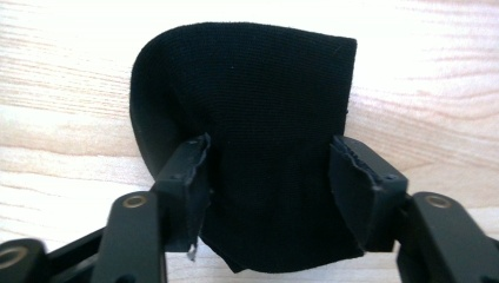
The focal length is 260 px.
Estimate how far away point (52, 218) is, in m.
0.12
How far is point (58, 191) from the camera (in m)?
0.12
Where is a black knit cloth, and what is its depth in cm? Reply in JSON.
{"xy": [245, 83], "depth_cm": 8.5}
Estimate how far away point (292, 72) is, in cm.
9.8
